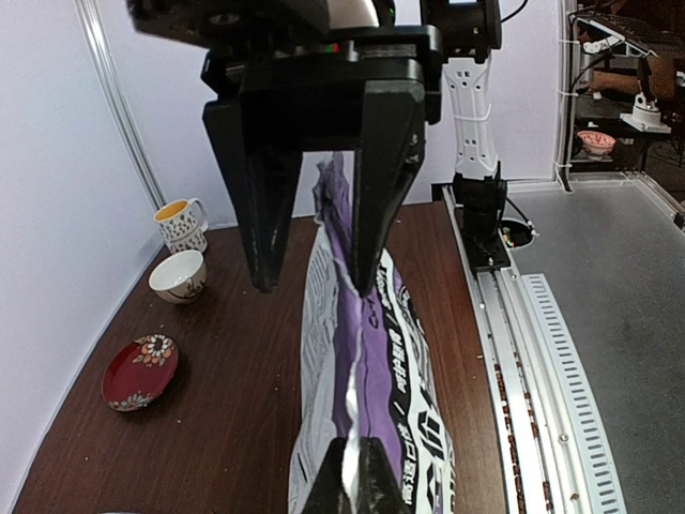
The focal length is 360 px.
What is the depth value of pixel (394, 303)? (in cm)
~20.0 centimeters
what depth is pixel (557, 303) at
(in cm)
~47.7 centimeters
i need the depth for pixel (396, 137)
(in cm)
~11.9 centimeters
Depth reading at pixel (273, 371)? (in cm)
~48.3 centimeters
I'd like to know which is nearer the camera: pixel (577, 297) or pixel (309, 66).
pixel (309, 66)
